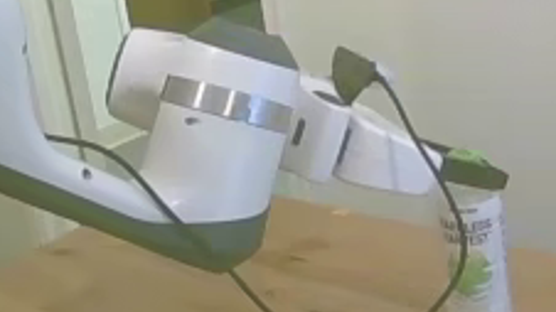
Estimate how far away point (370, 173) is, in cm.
74.7
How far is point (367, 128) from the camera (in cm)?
74.6
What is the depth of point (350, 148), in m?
0.749
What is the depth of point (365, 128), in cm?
74.6
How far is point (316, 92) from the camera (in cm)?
77.8
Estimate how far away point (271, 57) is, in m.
0.687
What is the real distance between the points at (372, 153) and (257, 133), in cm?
10.8
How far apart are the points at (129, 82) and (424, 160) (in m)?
0.235
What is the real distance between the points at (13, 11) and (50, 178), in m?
0.110
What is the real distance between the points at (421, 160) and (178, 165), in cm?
19.4
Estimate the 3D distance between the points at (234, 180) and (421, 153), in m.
0.158
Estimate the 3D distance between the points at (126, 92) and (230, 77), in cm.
11.1
